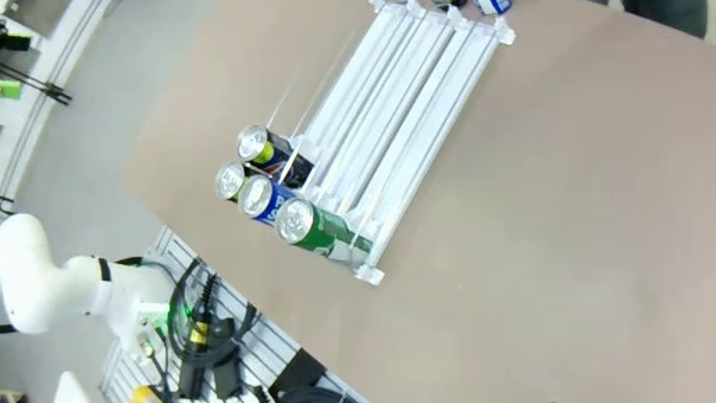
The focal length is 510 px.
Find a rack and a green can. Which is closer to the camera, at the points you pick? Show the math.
Rack: pixel (381, 122), depth ~ 67.5 cm
Green can: pixel (305, 225), depth ~ 52.3 cm
Comparison: 52.3 < 67.5
Closer: green can
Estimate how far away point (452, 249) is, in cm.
60.1
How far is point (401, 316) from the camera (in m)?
0.61
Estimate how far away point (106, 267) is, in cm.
85.9
